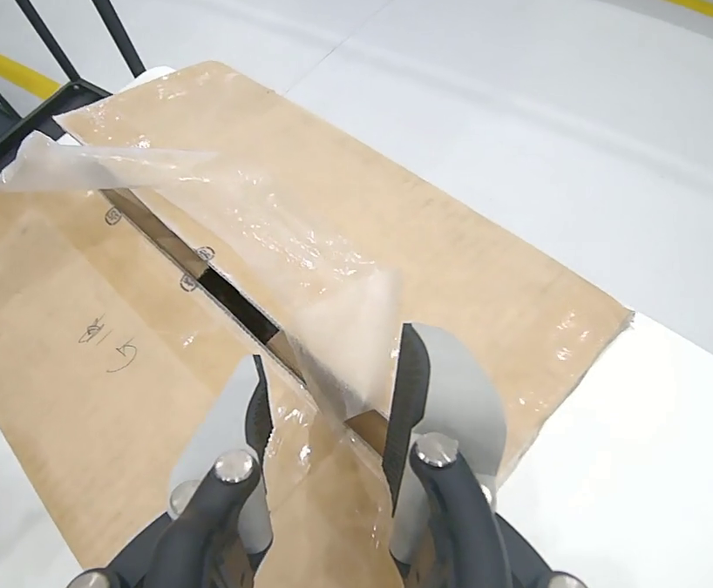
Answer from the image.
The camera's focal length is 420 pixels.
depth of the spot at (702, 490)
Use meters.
I'd say 0.292 m.
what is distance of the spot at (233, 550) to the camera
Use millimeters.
It's 76 mm away.
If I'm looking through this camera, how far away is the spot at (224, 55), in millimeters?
Close to 1648 mm.
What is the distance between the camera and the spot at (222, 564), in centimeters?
That's 7.2 cm.
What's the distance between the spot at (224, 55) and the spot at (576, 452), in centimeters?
I get 180.3 cm.
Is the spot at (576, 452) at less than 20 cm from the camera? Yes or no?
no
